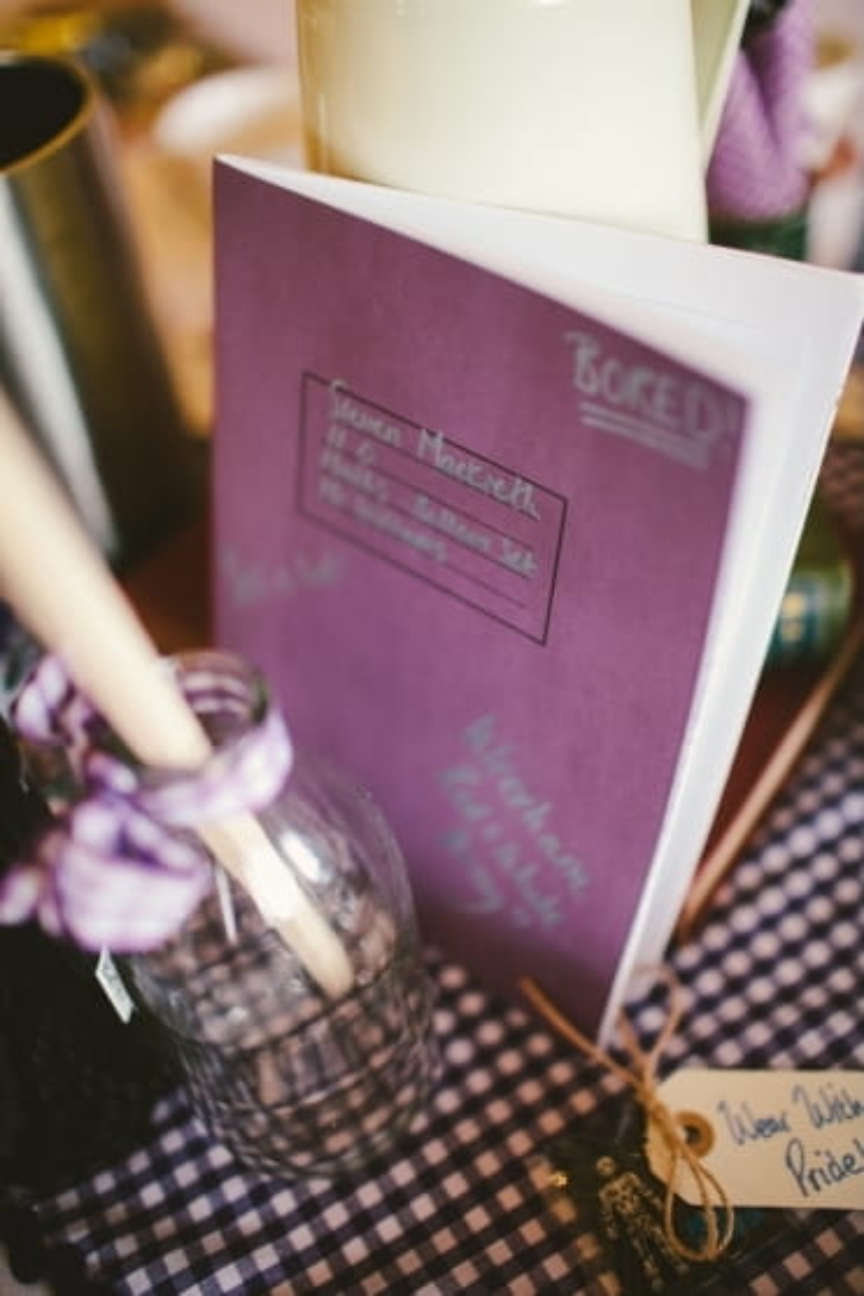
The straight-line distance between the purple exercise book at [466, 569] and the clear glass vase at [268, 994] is 14 cm.
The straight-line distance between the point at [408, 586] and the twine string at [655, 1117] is 15 cm.
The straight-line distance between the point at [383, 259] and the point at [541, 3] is 7 cm.
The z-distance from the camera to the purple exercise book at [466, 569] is 44 cm.
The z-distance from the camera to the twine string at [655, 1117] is 46 cm.
